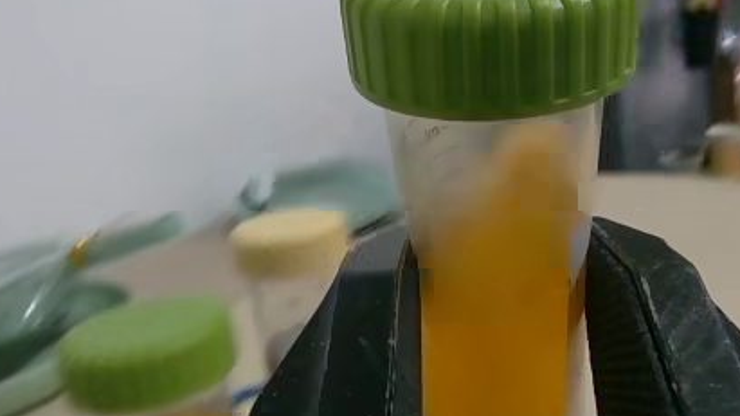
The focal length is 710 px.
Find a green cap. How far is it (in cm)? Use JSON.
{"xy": [499, 24], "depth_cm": 6.6}
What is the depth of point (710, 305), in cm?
7.3
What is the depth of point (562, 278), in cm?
8.6
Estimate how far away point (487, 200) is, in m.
0.08
